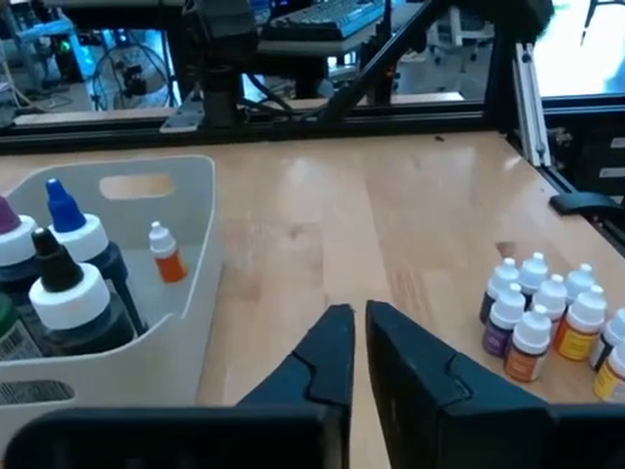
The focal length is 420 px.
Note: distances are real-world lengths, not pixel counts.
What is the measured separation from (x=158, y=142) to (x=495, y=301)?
0.458 metres

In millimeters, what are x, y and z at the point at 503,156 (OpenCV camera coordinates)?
(218, -89, 480)

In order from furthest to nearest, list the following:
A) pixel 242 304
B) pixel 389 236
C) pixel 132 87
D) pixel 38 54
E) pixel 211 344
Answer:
pixel 38 54 > pixel 132 87 > pixel 389 236 > pixel 242 304 > pixel 211 344

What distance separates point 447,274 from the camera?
0.315 m

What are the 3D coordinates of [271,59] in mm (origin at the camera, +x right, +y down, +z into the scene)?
(-75, -321, 777)

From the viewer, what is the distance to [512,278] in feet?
0.815

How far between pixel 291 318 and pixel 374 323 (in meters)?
0.200

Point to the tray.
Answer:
(189, 282)

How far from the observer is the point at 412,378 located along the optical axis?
0.070 metres

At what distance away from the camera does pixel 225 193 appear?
440 mm

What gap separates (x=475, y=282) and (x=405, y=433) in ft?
0.832

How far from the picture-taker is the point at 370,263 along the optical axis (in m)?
0.331

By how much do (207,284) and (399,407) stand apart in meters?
0.209

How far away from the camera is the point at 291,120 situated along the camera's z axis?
556mm

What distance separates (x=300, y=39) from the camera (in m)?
0.757

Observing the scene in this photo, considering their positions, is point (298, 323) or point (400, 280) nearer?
point (298, 323)

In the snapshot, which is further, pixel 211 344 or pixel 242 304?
pixel 242 304

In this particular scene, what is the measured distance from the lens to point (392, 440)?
0.274ft
